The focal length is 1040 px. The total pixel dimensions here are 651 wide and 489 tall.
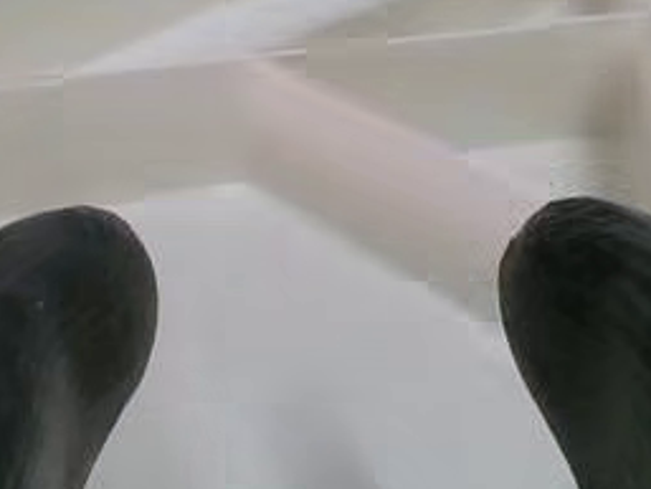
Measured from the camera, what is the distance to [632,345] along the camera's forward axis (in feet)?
0.258

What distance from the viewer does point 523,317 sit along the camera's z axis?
99mm

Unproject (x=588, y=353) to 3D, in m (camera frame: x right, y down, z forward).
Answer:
(0.021, 0.009, 0.086)

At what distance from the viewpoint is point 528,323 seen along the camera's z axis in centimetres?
9.8

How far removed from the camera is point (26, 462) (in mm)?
65

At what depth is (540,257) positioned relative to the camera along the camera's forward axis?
95 mm

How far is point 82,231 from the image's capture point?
9.0cm

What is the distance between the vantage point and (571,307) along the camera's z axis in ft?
0.293

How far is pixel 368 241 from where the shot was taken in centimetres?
20.3

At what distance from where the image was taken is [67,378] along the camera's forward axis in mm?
78
